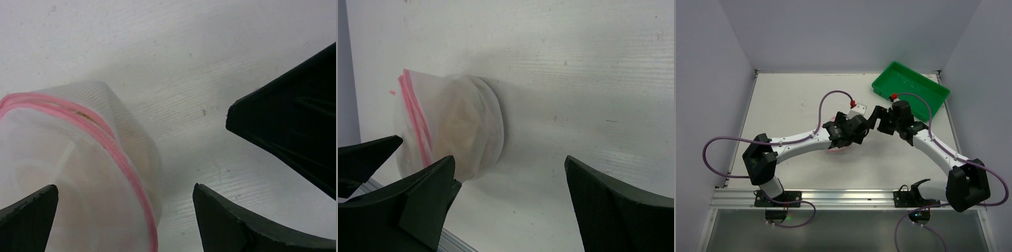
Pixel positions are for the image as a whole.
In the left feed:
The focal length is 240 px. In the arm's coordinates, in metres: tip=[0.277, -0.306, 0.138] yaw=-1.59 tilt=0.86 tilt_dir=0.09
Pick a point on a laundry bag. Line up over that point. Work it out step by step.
Laundry bag: pixel (70, 179)
Where the gripper would land: (128, 190)
Gap right in the picture ≈ -0.032 m
Gap up in the picture ≈ 0.007 m
Picture right, in the arm's axes = (cos(yaw), sin(yaw)) = (cos(-1.59), sin(-1.59)) = (-0.019, -1.000)
Picture up, in the arm's axes = (-sin(yaw), cos(yaw)) = (1.000, -0.019)
Move = gap right × picture right + gap up × picture up = -0.032 × (-0.019, -1.000) + 0.007 × (1.000, -0.019) = (0.008, 0.032) m
Target = tip + move = (0.277, -0.306) + (0.008, 0.032) = (0.285, -0.274) m
Distance to move = √(0.008² + 0.032²) = 0.033 m
Lined up before moving (within 0.02 m)? 0.033 ≥ 0.02, so no
